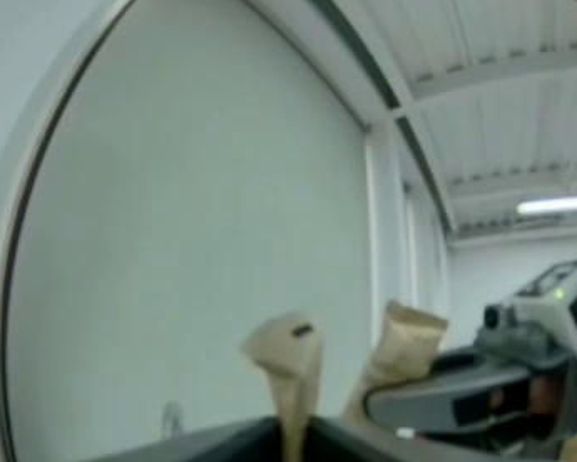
the packet @ (291, 427) depth: 8.0 cm
depth at the spot at pixel (362, 263): 134.0 cm
depth to the spot at pixel (228, 365): 55.6 cm
